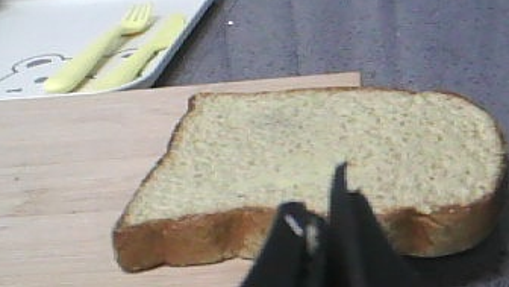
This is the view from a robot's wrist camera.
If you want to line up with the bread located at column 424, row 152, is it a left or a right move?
right
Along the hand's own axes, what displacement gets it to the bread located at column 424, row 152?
4.1 cm right, then 6.9 cm down, then 16.1 cm forward
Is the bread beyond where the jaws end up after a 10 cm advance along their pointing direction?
yes
